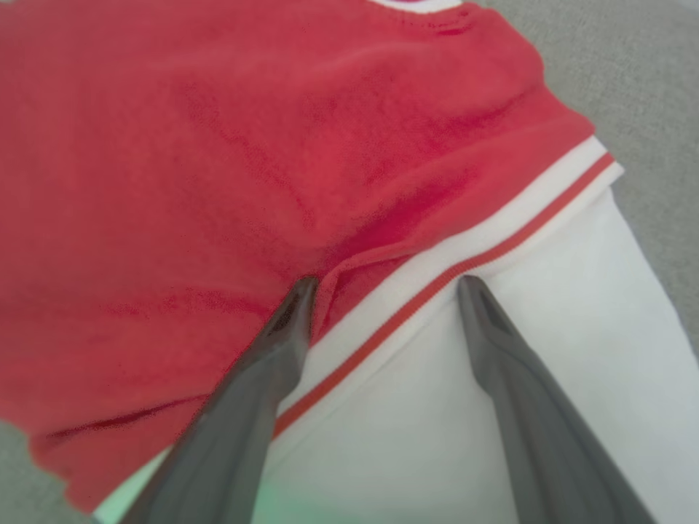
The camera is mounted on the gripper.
Q1. i need the depth for pixel (657,22)
A rough figure will do.
A1. About 5 inches

Q2. Checking: how far is pixel (657,22) from pixel (693,121)? A rough figure will do.
A2. About 2 inches

Q3. Say the depth of pixel (522,205). A rough figure will do.
A3. About 4 inches

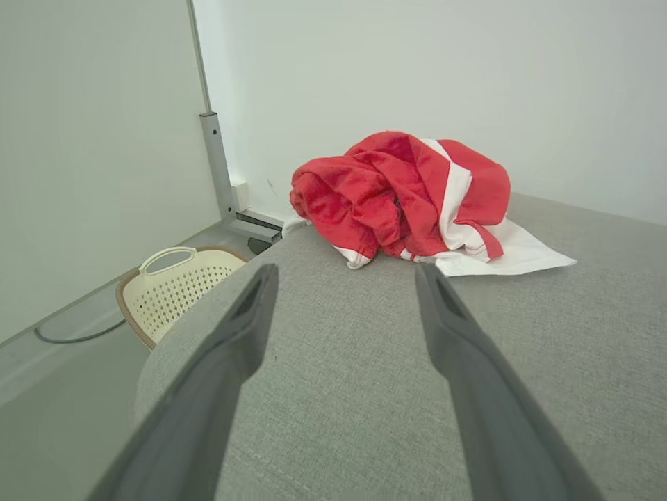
Q4. i need the depth for pixel (17,21)
A rough figure will do.
A4. About 22 inches

Q5. Checking: how far is pixel (650,443) from pixel (351,451)? A rough figure will do.
A5. About 7 inches

Q6. Say the depth of pixel (650,443). A rough figure will do.
A6. About 7 inches

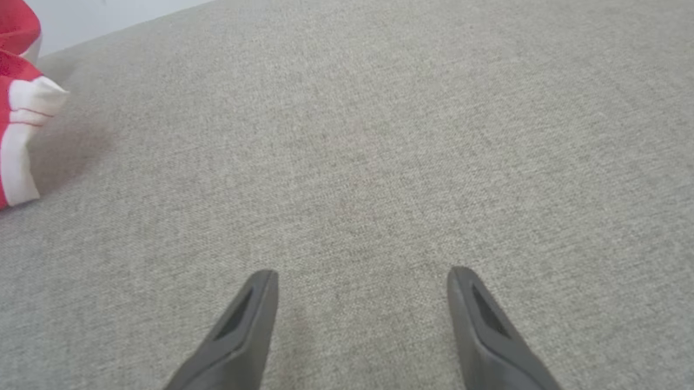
Q7. i need the depth for pixel (388,71)
A rough figure will do.
A7. About 8 inches

Q8. Checking: how far is pixel (388,71) from pixel (285,49)? A rough figure will do.
A8. About 3 inches

Q9. Say the depth of pixel (285,49). A rough figure will do.
A9. About 10 inches

